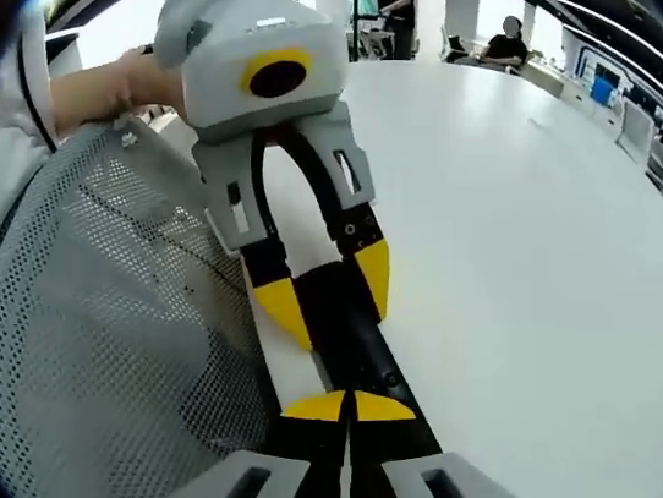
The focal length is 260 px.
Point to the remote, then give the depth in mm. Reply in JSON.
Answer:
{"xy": [341, 326], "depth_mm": 150}

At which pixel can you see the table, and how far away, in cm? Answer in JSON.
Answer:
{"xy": [503, 222], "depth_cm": 20.4}

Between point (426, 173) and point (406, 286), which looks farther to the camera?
point (426, 173)

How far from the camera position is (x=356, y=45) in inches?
58.09

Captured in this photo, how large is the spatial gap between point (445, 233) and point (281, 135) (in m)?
0.148

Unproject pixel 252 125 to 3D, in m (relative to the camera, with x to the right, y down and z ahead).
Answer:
(-0.040, -0.062, 0.114)

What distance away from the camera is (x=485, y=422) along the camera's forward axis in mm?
110

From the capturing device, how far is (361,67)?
55.4 centimetres

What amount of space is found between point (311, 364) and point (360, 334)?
0.114 feet

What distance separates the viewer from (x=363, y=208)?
5.69 inches

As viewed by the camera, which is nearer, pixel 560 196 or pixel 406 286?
pixel 406 286

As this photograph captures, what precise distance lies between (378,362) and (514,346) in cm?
10.0

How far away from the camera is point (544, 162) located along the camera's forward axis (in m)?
0.273

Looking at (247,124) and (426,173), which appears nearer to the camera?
(247,124)

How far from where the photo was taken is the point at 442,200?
8.81 inches

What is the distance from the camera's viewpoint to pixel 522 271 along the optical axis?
0.561 feet

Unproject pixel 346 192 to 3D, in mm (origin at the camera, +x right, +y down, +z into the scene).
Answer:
(8, -31, 141)

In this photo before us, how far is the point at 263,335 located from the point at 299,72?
0.148m

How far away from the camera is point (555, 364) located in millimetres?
121
